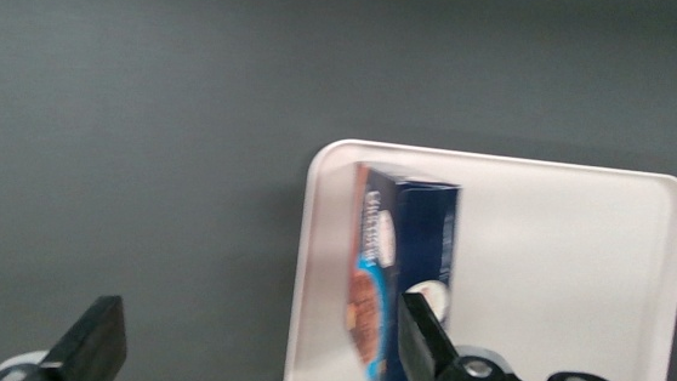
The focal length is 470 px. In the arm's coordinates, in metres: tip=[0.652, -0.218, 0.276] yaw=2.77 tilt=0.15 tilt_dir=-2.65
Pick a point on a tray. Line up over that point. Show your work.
Tray: at (556, 259)
Where the gripper would land: (247, 187)
Error right in the picture: about 0.300 m
Error up in the picture: about -0.078 m
Picture right, in the arm's axes = (cos(yaw), sin(yaw)) = (cos(2.77), sin(2.77)) = (-0.932, 0.363)
Picture up, in the arm's axes = (-sin(yaw), cos(yaw)) = (-0.363, -0.932)
Move = error right * picture right + error up * picture up = 0.300 * (-0.932, 0.363) + (-0.078) * (-0.363, -0.932) = (-0.251, 0.182) m
Goal = tip + move = (0.652, -0.218) + (-0.251, 0.182) = (0.401, -0.036) m
Length of the move = sqrt((-0.251)^2 + 0.182^2) = 0.310 m
Lined up before moving (within 0.02 m)? 0.310 >= 0.02, so no
